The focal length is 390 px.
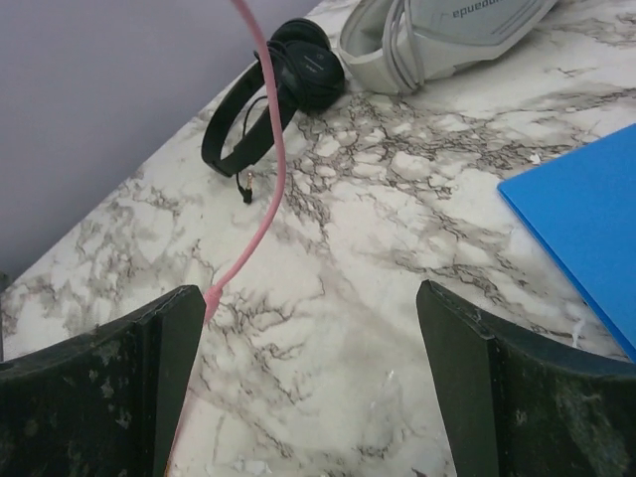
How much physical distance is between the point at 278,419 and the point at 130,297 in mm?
211

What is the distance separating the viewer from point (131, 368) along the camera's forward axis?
95mm

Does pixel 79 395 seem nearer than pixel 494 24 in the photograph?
Yes

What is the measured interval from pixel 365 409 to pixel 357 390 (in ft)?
0.04

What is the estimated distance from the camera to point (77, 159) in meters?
0.54

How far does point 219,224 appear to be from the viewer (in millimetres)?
361

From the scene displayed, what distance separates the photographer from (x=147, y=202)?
1.505 ft

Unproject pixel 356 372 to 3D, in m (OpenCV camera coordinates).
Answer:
(0.019, 0.072, 0.213)

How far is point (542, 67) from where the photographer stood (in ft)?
0.96

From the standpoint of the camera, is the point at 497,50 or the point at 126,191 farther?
the point at 126,191

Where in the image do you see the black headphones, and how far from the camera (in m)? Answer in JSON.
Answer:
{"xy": [314, 78], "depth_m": 0.369}

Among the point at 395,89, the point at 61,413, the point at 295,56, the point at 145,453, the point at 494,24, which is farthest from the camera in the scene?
the point at 295,56

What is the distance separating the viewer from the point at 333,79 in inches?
14.84

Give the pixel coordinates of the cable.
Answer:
(280,153)

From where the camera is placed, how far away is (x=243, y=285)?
0.29 meters

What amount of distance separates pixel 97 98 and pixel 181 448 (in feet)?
1.60

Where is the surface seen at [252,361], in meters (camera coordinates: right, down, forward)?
(-0.044, 0.077, 0.249)

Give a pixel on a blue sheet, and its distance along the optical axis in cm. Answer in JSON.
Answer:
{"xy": [586, 220], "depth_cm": 19.8}

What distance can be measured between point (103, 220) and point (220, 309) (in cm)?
28.7

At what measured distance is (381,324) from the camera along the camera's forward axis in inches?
8.81

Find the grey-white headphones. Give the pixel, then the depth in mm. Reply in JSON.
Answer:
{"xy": [447, 30], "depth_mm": 284}
